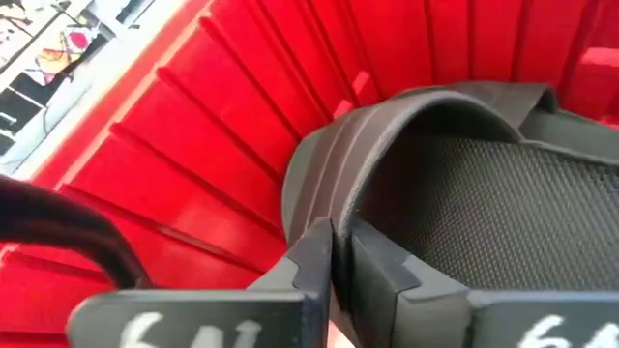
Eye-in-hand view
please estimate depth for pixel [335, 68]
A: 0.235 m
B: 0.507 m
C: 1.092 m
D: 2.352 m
A
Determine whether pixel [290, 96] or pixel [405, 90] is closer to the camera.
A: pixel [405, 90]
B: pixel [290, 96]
B
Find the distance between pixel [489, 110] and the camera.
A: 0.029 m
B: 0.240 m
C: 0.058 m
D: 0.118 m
D
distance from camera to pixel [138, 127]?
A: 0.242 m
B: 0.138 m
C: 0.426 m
B
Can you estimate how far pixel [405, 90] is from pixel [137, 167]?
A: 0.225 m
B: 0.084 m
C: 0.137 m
A
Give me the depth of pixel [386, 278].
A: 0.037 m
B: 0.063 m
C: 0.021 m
B
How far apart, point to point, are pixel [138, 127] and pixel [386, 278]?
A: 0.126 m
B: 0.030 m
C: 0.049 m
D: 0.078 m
A
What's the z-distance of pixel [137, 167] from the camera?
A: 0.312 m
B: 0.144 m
B
